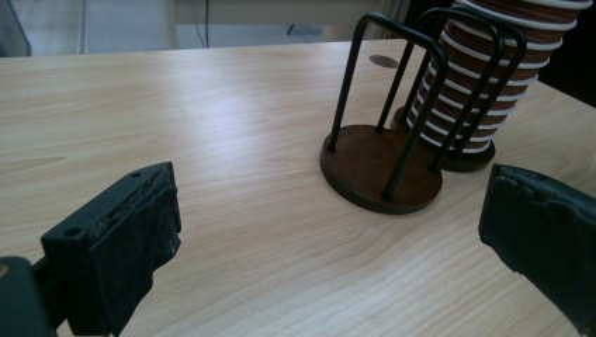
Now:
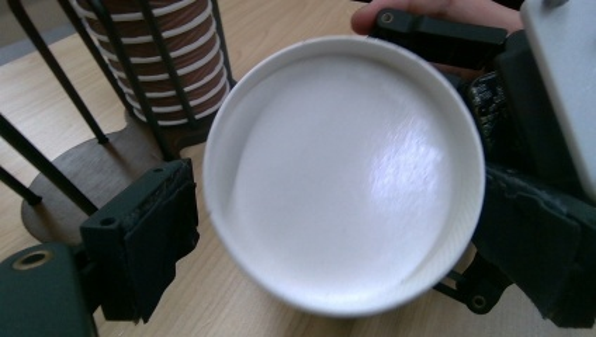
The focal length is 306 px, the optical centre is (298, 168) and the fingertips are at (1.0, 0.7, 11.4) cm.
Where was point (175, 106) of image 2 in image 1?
[446, 130]
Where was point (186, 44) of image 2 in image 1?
[497, 94]
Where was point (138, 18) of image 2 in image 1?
[484, 59]
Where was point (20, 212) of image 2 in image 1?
[322, 146]
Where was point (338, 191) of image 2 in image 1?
out of view
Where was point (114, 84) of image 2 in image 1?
[413, 89]
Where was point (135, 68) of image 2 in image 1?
[443, 88]
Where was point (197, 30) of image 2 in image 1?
[511, 88]
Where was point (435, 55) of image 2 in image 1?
out of view
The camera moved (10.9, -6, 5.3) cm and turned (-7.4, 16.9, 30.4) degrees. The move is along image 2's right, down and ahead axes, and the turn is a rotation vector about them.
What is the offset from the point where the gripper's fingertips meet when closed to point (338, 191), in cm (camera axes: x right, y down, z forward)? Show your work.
Match in image 1: out of view, so can't triangulate
Depth ≈ 7.9 cm
Right of the camera = (x - centre x) * depth / focal length = (338 - 298) * 7.9 / 306 = 1.0 cm
Down from the camera = (y - centre y) * depth / focal length = (191 - 168) * 7.9 / 306 = 0.6 cm
From the fingertips = (right, down, depth) - fingertips = (1.0, 0.6, 7.9) - (1.0, 0.7, 11.4) = (0.0, -0.1, -3.5) cm
Between the fingers? maybe
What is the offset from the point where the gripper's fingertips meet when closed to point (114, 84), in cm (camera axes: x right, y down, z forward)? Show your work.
Match in image 1: (413, 89)
Lens distortion: small
Corrected for the turn = (413, 89) rotated by (7.4, -16.9, -30.4) degrees = (260, 26)
Shift in x = 260 - 114 = 146 px
Pixels from centre = 260 - 298 = -38 px
Depth = (focal length * move right - pixels from centre * move ahead) / shift = (306 * 10.9 - (-38) * 5.3) / 146 = (3335.4 - (-201.4)) / 146 = 3536.8 / 146 = 24.2 cm
Right of the camera ≈ -14.7 cm
Down from the camera ≈ -6.7 cm
From the fingertips = (right, down, depth) - fingertips = (-14.7, -6.7, 24.2) - (1.0, 0.7, 11.4) = (-15.7, -7.4, 12.8) cm
Between the fingers? no
